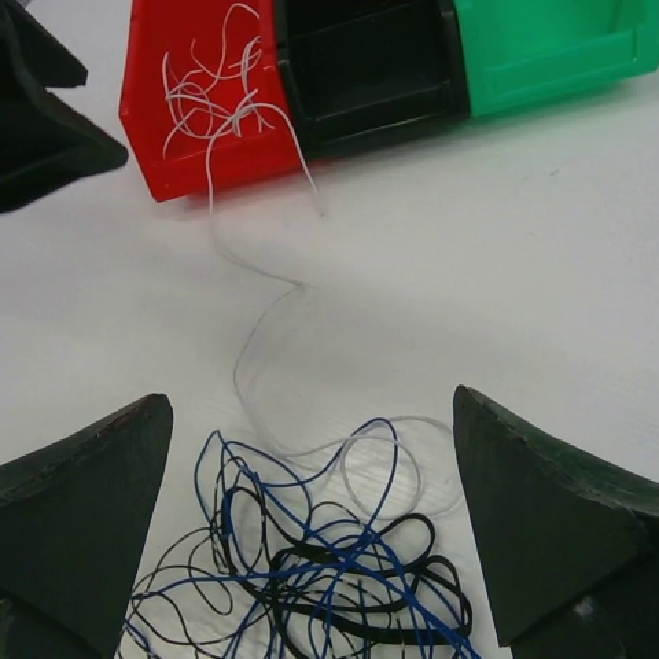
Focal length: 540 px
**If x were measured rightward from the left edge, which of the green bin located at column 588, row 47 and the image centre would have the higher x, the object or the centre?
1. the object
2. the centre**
1.

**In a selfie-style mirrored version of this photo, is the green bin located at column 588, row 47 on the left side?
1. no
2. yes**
2.

